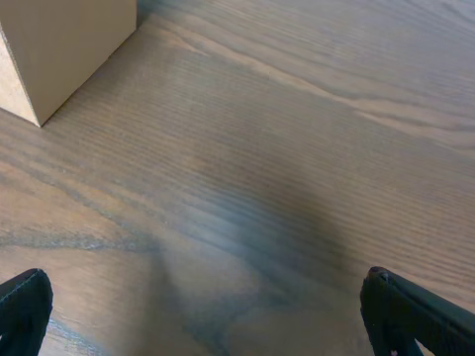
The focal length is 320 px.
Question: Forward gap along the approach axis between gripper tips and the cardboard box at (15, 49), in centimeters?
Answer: 11.3 cm

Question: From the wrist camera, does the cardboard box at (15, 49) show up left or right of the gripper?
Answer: Left

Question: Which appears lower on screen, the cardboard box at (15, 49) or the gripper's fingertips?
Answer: The gripper's fingertips

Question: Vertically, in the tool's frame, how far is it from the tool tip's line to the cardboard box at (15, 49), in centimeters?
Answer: Up by 6.2 cm

